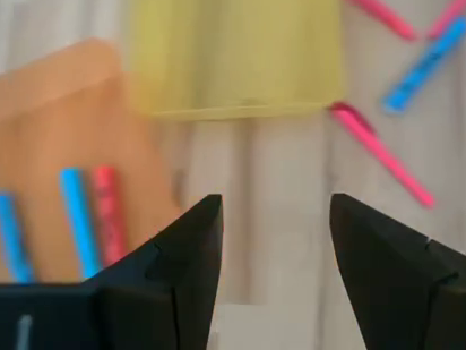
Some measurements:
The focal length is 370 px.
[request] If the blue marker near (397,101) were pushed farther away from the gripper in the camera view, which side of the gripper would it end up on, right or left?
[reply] right
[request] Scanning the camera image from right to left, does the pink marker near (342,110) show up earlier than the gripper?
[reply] yes
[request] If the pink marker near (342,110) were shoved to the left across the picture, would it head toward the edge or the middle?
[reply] the middle
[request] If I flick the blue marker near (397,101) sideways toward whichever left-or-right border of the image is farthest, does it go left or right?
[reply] left
